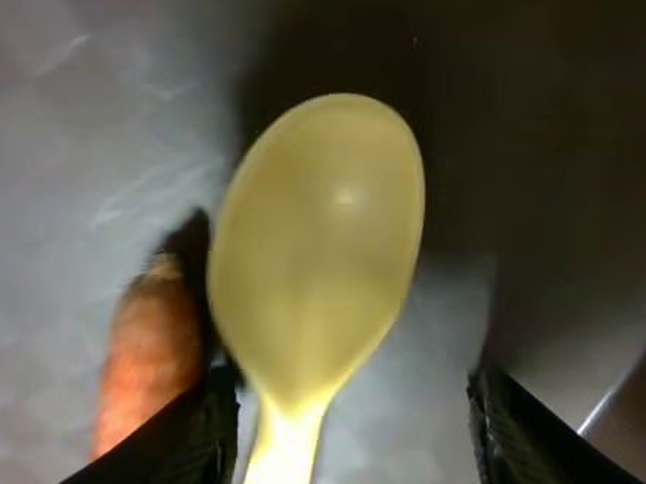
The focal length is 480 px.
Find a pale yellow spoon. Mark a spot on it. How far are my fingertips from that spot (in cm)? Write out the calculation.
Where the fingertips would meet: at (346, 407), depth ≈ 9.5 cm
Pale yellow spoon: at (320, 248), depth ≈ 7.7 cm
Ahead = object depth − fingertip depth = 7.7 − 9.5 = -1.8 cm
Right of the fingertips ≈ -0.4 cm
Down from the fingertips ≈ -3.2 cm
Distance = √(ahead² + right² + down²) = √((-1.8)² + (-0.4)² + (-3.2)²) = 3.7 cm
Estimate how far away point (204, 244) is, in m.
0.085
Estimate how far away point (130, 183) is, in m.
0.080
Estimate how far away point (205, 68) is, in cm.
7.2
